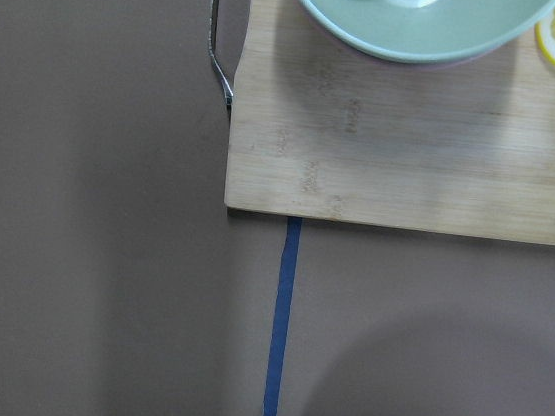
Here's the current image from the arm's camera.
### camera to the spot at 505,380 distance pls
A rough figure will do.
12 inches

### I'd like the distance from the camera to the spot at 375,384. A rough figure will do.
12 inches

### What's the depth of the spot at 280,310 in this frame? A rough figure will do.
12 inches

